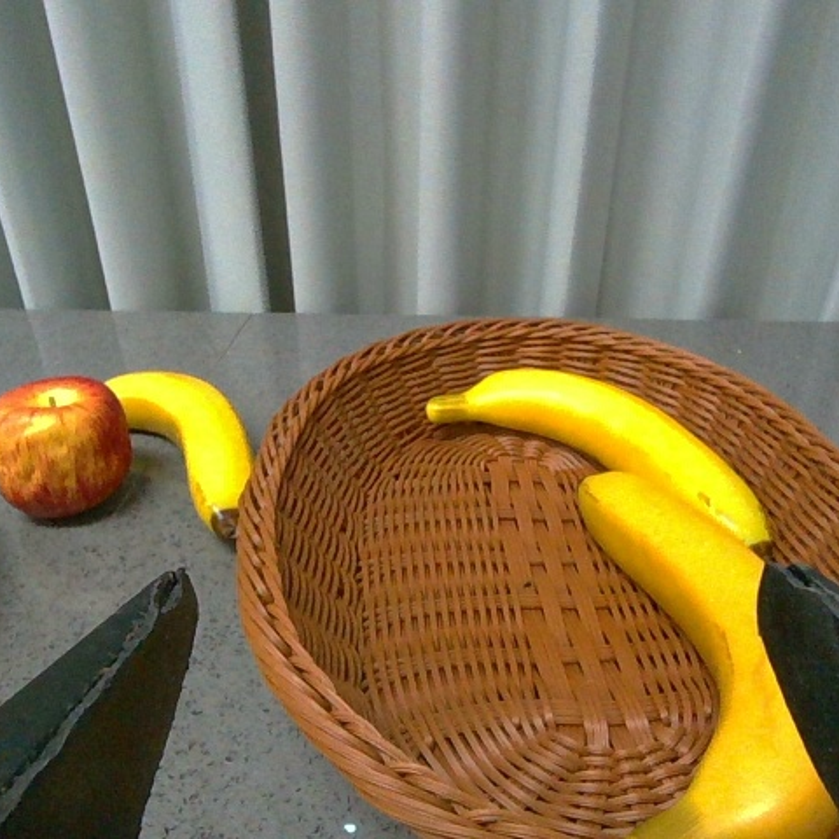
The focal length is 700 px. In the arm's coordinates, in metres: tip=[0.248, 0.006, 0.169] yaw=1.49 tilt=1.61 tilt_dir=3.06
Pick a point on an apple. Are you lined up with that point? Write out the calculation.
Apple: pixel (58, 436)
Spot straight below the gripper: below the image
Offset right in the image ≈ -0.178 m
Offset up in the image ≈ 0.218 m
Image right, in the arm's axes = (cos(yaw), sin(yaw)) = (cos(1.49), sin(1.49)) = (0.081, 0.997)
Image up, in the arm's axes = (-sin(yaw), cos(yaw)) = (-0.997, 0.081)
Move = offset right * image right + offset up * image up = -0.178 * (0.081, 0.997) + 0.218 * (-0.997, 0.081) = (-0.232, -0.160) m
New position = tip + move = (0.248, 0.006) + (-0.232, -0.160) = (0.016, -0.154) m
Distance to move = sqrt((-0.232)^2 + (-0.160)^2) = 0.282 m
Lined up (within 0.02 m)? 0.282 >= 0.02, so no
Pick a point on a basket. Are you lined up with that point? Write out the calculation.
Basket: pixel (443, 628)
Spot straight below the gripper: below the image
Offset right in the image ≈ 0.005 m
Offset up in the image ≈ 0.136 m
Image right, in the arm's axes = (cos(yaw), sin(yaw)) = (cos(1.49), sin(1.49)) = (0.081, 0.997)
Image up, in the arm's axes = (-sin(yaw), cos(yaw)) = (-0.997, 0.081)
Move = offset right * image right + offset up * image up = 0.005 * (0.081, 0.997) + 0.136 * (-0.997, 0.081) = (-0.135, 0.016) m
New position = tip + move = (0.248, 0.006) + (-0.135, 0.016) = (0.113, 0.022) m
Distance to move = sqrt((-0.135)^2 + 0.016^2) = 0.136 m
Lined up (within 0.02 m)? 0.136 >= 0.02, so no
